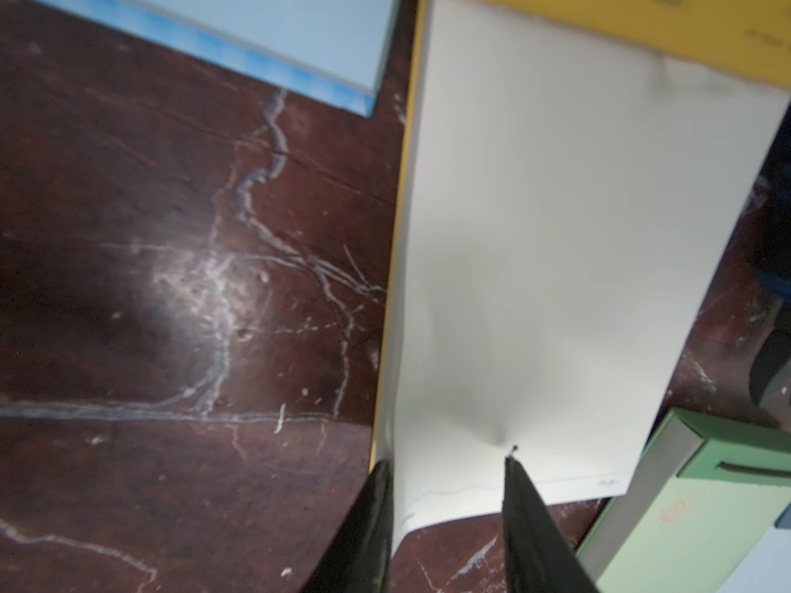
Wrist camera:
Q1. To move the yellow header at pixel (747, 18) off the picture by the shortest route, should it be slid right or left?
A1. right

Q2. If you spun the picture half a turn, which of the pale green page at pixel (704, 522) or the yellow header at pixel (747, 18) would sit lower in the frame?
A2. the yellow header

Q3. If the camera's far clipping plane were pulled steadily inward, which of the pale green page at pixel (704, 522) or the yellow header at pixel (747, 18) would get clipped first?
A3. the pale green page

Q4. If the gripper traveled in a straight line from the camera to each object, which trip would be shorter, the pale green page at pixel (704, 522) or the yellow header at pixel (747, 18)?
A4. the yellow header

Q5. Would the centre of the photo get closer to the pale green page at pixel (704, 522) if the pale green page at pixel (704, 522) were nudged slightly leftward?
A5. yes

